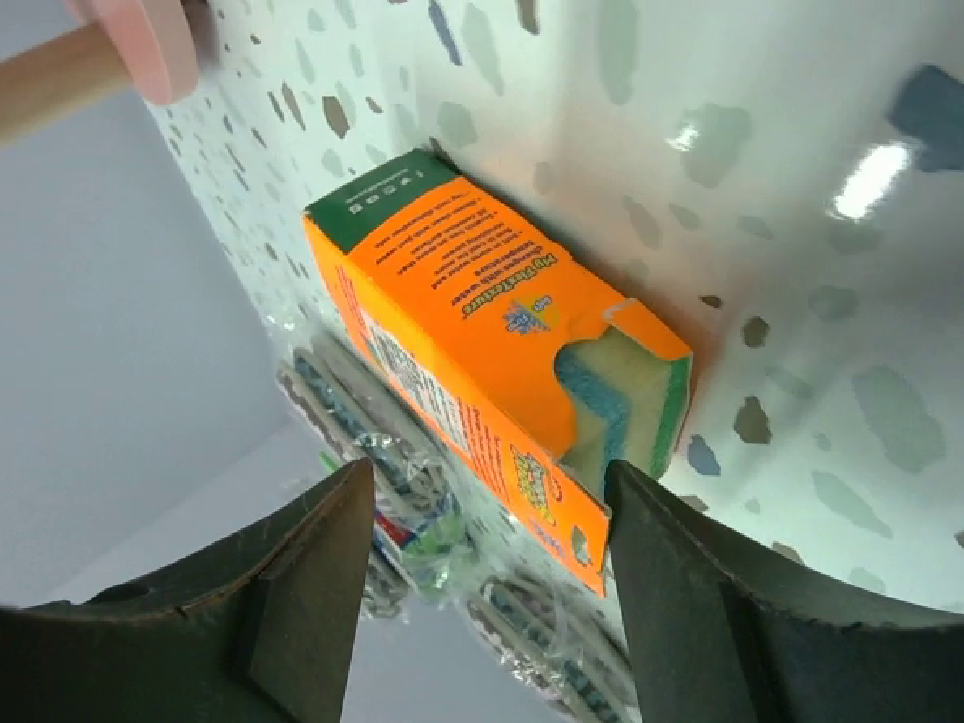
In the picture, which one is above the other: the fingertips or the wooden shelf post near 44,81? the wooden shelf post near 44,81
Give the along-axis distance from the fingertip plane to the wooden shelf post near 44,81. about 232 millimetres
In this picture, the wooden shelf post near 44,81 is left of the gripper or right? left
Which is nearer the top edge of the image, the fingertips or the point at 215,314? the point at 215,314
